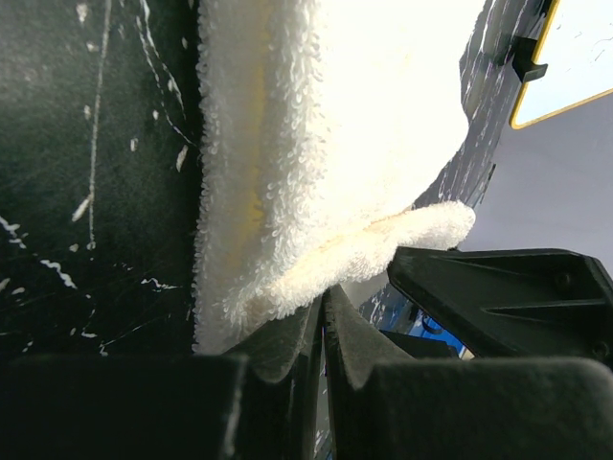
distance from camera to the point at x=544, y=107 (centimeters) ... 50.1
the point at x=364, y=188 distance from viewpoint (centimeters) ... 13.3
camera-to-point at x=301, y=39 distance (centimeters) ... 7.5
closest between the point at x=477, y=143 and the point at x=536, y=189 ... point at x=477, y=143
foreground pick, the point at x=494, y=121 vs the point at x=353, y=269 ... point at x=353, y=269
